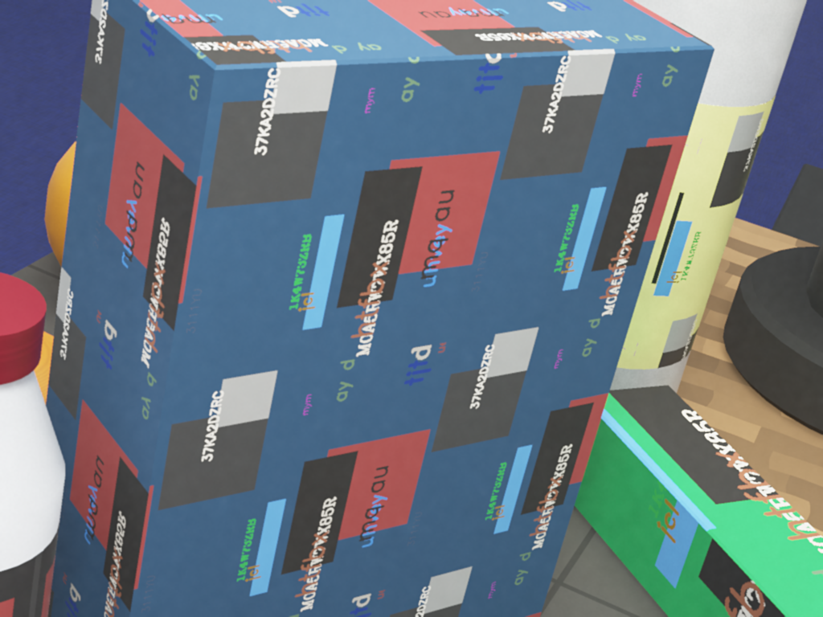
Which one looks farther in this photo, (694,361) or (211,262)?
(694,361)

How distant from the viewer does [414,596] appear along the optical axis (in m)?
0.483

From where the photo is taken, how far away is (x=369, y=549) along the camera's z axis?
18.11 inches

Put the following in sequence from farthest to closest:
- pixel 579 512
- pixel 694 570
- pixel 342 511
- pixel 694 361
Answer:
pixel 694 361, pixel 579 512, pixel 694 570, pixel 342 511

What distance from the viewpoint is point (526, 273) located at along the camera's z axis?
1.438ft

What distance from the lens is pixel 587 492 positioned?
597 millimetres

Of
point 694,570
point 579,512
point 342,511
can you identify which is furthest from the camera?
point 579,512

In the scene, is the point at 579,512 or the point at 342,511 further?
the point at 579,512

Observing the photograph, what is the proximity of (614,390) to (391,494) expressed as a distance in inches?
6.84

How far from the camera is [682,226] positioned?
0.596m

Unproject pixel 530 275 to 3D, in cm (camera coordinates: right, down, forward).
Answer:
(3.2, -0.9, 44.0)

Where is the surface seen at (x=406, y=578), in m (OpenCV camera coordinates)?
(-0.002, 0.079, 0.476)

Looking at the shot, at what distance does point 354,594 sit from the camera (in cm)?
46.7

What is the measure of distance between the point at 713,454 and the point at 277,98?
0.905 feet

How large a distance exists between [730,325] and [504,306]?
1.066 feet

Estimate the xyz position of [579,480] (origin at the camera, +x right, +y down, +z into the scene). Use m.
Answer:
(0.052, 0.053, 0.500)

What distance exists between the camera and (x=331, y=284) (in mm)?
400

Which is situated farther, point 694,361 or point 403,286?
point 694,361

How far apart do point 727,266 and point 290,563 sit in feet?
1.453

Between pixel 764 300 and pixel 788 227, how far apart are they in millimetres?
1367

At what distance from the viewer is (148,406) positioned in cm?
39.5

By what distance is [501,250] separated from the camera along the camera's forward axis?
428 millimetres

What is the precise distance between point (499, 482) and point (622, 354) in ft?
0.511
